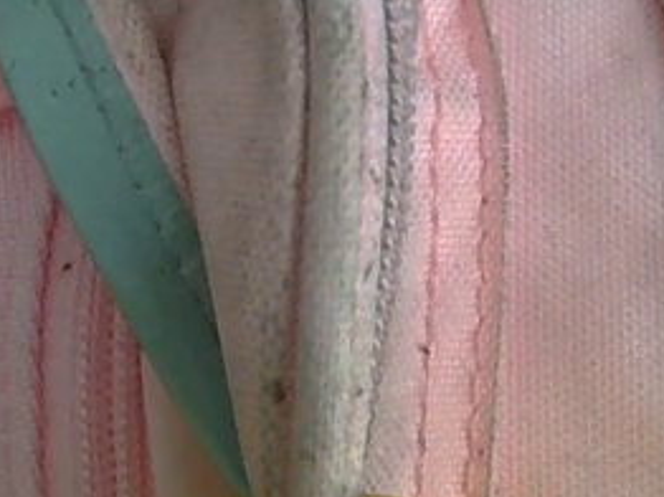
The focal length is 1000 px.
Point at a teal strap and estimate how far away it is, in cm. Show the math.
Position in the image: (54, 54)
Edge pixels: (29, 132), (126, 87)
Size in the image = √((126 - 29)² + (132 - 87)²) = 107 px
Physical size ≈ 1.0 cm
Distance = focal length × physical size / size in the image = 1000 × 1.0 / 107 = 9.3 cm
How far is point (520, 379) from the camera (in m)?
0.10
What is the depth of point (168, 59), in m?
0.10
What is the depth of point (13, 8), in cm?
9.9
